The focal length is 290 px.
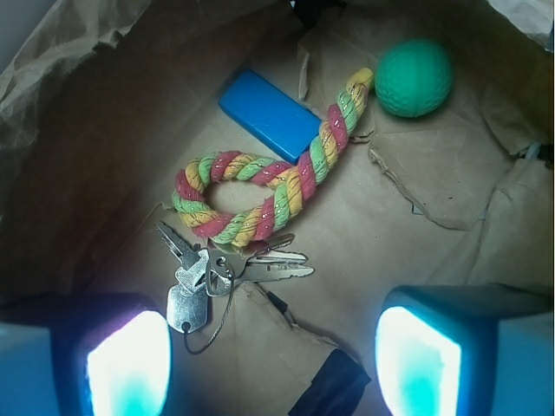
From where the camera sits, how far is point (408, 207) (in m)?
0.166

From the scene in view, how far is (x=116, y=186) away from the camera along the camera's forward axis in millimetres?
177

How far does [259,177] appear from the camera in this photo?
0.560 ft

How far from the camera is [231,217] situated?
16.1 cm

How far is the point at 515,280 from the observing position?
0.127 meters

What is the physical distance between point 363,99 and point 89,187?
16.2 centimetres

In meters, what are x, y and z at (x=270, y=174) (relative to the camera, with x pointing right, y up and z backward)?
(0.004, 0.022, -0.168)

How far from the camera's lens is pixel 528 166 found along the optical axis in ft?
0.437

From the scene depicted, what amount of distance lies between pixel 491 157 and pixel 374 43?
0.097 metres

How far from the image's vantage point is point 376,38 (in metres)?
0.167

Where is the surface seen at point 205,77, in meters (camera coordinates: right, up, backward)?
(-0.036, 0.084, -0.176)

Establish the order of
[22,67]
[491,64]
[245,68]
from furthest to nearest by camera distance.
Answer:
[245,68] → [491,64] → [22,67]

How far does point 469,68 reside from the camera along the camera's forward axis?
0.485ft

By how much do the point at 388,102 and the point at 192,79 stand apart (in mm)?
116

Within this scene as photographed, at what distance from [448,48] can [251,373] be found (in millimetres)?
214

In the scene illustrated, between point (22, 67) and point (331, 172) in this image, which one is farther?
point (331, 172)

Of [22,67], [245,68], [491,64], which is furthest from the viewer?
[245,68]

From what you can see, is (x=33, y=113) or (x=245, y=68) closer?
(x=33, y=113)

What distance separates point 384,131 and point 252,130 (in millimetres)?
80

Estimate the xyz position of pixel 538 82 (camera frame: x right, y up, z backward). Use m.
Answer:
(0.123, 0.058, -0.112)

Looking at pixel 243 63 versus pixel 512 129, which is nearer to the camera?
pixel 512 129

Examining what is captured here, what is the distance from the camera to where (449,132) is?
0.165 meters

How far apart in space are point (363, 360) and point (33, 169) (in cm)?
19.1
